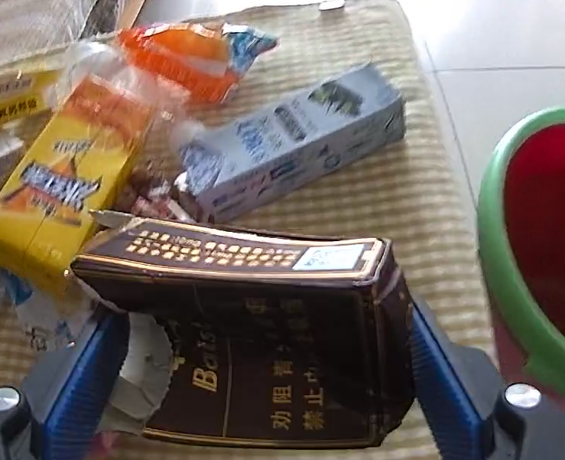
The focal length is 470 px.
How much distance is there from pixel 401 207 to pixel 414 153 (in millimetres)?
46

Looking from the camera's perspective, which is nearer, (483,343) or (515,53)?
(483,343)

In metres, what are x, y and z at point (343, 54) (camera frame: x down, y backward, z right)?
(-0.153, -0.391, 0.055)

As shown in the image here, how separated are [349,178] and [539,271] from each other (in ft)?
0.944

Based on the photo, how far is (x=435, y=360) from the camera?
9.2 cm

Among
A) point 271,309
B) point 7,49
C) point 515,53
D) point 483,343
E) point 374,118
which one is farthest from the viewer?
point 515,53

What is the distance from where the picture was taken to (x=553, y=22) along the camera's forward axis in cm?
106.2

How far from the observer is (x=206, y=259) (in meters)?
0.098

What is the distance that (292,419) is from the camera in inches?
3.98

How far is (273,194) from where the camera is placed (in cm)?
31.3

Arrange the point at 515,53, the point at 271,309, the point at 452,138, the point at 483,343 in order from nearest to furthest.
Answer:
the point at 271,309
the point at 483,343
the point at 452,138
the point at 515,53

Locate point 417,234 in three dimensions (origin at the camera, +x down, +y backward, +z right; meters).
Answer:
(0.004, -0.285, 0.084)

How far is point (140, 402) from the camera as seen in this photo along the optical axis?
107 mm

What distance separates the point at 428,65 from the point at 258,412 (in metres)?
1.083

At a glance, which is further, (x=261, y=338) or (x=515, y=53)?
(x=515, y=53)

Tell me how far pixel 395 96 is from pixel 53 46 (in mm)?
664

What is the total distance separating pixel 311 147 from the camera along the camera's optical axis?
29.4 centimetres

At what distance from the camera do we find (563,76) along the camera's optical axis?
0.947m

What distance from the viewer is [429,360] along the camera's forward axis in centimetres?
9.4

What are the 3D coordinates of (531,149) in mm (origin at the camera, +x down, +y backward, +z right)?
(-62, -347, 207)

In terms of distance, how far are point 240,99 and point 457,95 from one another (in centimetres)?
74.6

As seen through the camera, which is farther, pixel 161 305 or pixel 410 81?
pixel 410 81

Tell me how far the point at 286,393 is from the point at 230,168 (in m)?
0.208
